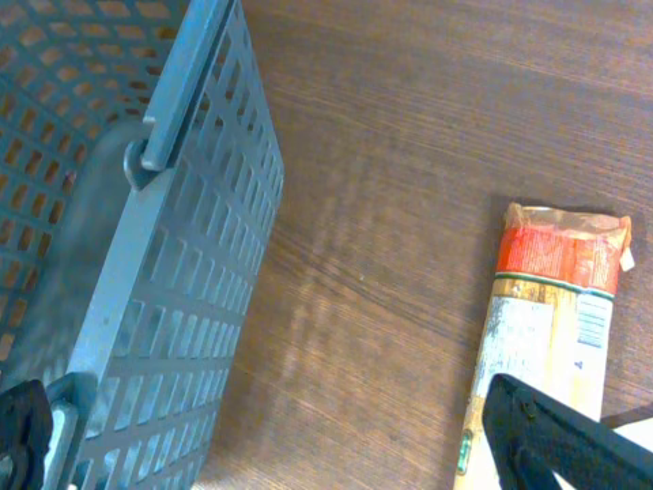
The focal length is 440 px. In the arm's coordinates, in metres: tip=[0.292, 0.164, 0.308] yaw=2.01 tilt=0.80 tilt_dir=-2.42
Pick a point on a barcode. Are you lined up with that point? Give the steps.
Barcode: at (593, 306)
Spot straight below the gripper: (369, 389)
Error right in the image ≈ 0.172 m
Error up in the image ≈ 0.060 m
Image right, in the arm's axes = (cos(yaw), sin(yaw)) = (cos(2.01), sin(2.01)) = (-0.425, 0.905)
Image up, in the arm's axes = (-sin(yaw), cos(yaw)) = (-0.905, -0.425)
Move = error right * image right + error up * image up = 0.172 * (-0.425, 0.905) + 0.060 * (-0.905, -0.425) = (-0.127, 0.130) m
Goal = tip + move = (0.292, 0.164) + (-0.127, 0.130) = (0.165, 0.294) m
Distance to move = sqrt((-0.127)^2 + 0.130^2) = 0.182 m
Lined up (within 0.02 m)? 0.182 >= 0.02, so no
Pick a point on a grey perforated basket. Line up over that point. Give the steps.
Grey perforated basket: at (59, 174)
Spot straight below the gripper: (369, 389)
Error right in the image ≈ -0.301 m
Error up in the image ≈ 0.212 m
Image right, in the arm's axes = (cos(yaw), sin(yaw)) = (cos(2.01), sin(2.01)) = (-0.425, 0.905)
Image up, in the arm's axes = (-sin(yaw), cos(yaw)) = (-0.905, -0.425)
Move = error right * image right + error up * image up = -0.301 * (-0.425, 0.905) + 0.212 * (-0.905, -0.425) = (-0.064, -0.363) m
Goal = tip + move = (0.292, 0.164) + (-0.064, -0.363) = (0.228, -0.199) m
Distance to move = sqrt((-0.064)^2 + (-0.363)^2) = 0.369 m
Lined up already (within 0.02 m)? 0.369 >= 0.02, so no
